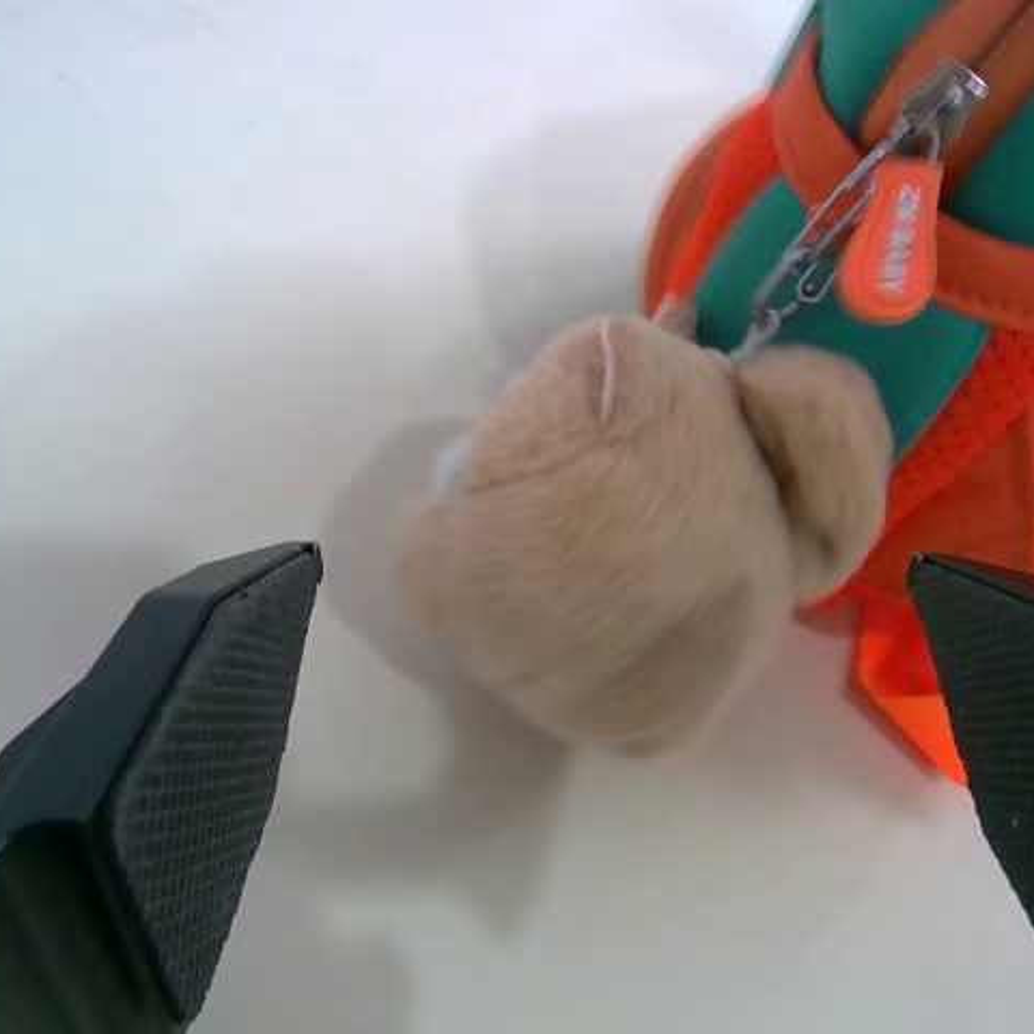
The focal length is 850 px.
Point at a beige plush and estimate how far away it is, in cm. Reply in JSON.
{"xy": [621, 531], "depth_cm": 12.1}
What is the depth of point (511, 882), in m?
0.142
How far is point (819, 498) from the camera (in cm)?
13.1
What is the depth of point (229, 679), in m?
0.076
